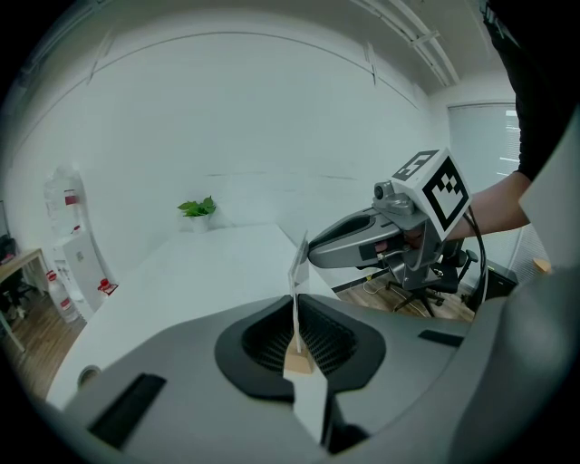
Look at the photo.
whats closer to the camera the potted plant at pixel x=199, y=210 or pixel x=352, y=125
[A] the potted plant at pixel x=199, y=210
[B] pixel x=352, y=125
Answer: A
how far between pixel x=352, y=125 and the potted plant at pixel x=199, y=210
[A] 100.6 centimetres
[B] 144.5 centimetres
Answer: A
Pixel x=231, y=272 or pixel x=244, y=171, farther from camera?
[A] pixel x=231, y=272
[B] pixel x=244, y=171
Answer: B
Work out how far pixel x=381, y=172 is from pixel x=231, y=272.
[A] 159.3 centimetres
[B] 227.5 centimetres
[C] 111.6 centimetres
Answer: C
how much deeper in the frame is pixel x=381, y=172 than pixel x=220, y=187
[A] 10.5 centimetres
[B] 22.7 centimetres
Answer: B
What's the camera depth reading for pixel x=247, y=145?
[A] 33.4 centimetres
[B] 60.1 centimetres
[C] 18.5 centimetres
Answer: B
